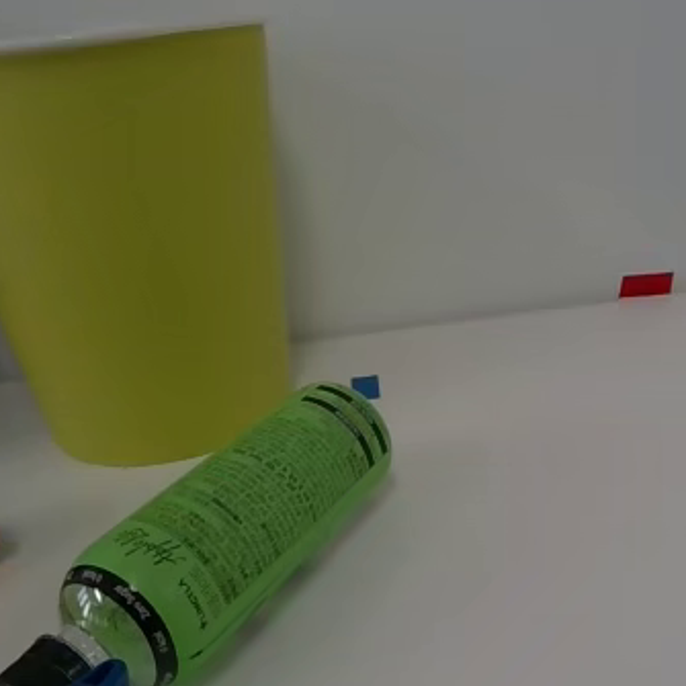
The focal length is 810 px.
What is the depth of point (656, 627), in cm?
32.4
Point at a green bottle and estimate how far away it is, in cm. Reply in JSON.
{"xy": [166, 588], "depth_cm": 28.7}
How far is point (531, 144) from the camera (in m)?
0.595
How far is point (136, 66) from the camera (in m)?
0.367
